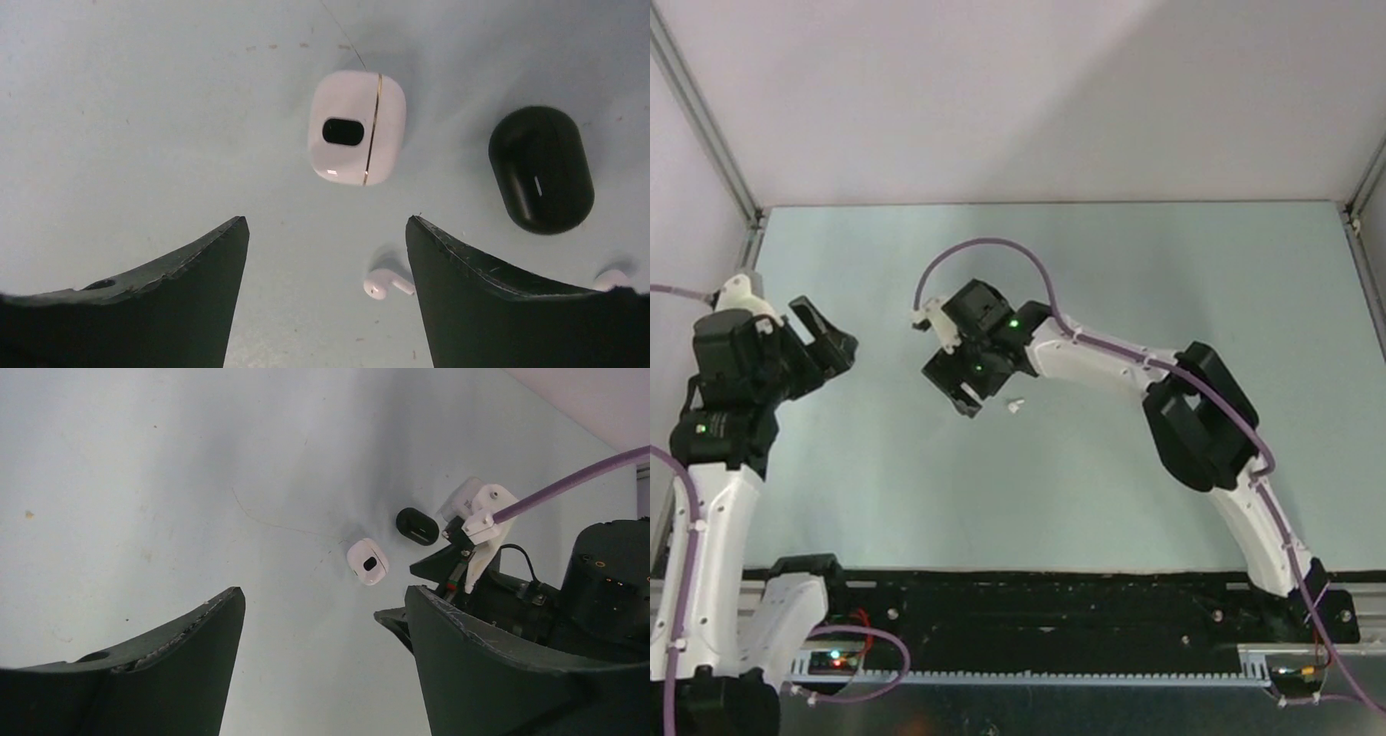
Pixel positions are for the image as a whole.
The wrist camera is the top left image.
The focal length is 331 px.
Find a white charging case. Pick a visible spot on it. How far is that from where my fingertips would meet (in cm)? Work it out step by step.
Where the fingertips would meet: at (326, 223), depth ≈ 14.9 cm
White charging case: at (356, 128), depth ≈ 14.9 cm
Ahead = object depth − fingertip depth = 14.9 − 14.9 = 0.0 cm
Right of the fingertips ≈ 1.3 cm
Down from the fingertips ≈ -4.3 cm
Distance = √(ahead² + right² + down²) = √(0.0² + 1.3² + (-4.3)²) = 4.5 cm
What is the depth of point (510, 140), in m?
0.153
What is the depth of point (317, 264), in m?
0.198
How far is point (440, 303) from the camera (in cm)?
10.4
